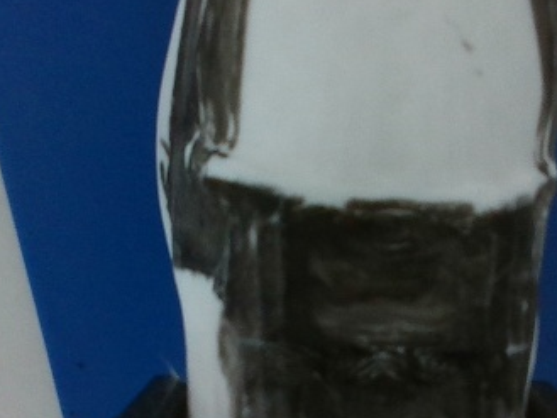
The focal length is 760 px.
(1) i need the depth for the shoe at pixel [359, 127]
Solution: The camera is separated from the shoe at pixel [359, 127] by 8.0 centimeters.
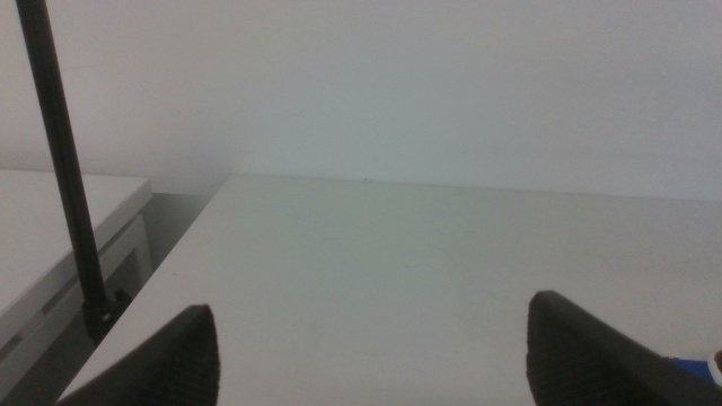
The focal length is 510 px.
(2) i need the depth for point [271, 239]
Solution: The camera is separated from point [271, 239] by 52.2 centimeters.
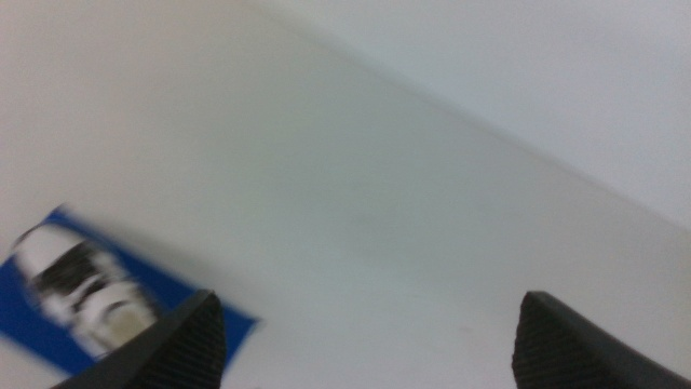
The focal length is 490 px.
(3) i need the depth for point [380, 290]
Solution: The camera is separated from point [380, 290] by 43.2 centimeters.
